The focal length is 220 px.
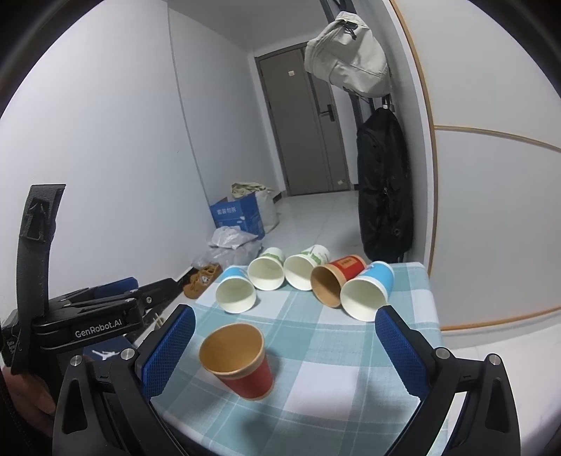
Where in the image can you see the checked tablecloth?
[316, 351]

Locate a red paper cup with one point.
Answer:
(240,361)

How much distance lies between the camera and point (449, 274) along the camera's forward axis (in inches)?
16.61

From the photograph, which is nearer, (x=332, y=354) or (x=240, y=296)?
(x=332, y=354)

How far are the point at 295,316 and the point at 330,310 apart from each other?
57mm

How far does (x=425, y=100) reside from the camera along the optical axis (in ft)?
0.92

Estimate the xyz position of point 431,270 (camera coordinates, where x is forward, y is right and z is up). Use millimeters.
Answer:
(438, 353, -65)

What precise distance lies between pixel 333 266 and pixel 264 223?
4.922 ft

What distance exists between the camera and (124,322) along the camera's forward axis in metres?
0.10

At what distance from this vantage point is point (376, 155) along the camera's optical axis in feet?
1.59

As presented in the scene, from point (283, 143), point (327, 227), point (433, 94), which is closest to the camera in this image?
point (433, 94)

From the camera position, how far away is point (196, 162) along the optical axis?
141.4cm

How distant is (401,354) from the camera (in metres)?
0.07

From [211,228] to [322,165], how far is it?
1.61 metres

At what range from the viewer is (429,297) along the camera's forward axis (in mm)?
286

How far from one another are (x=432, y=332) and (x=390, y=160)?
427 millimetres

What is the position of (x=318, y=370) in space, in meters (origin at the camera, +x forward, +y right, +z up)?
(0.236, 0.040, -0.158)

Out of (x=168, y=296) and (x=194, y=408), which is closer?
(x=168, y=296)

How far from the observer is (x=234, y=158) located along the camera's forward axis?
6.125ft
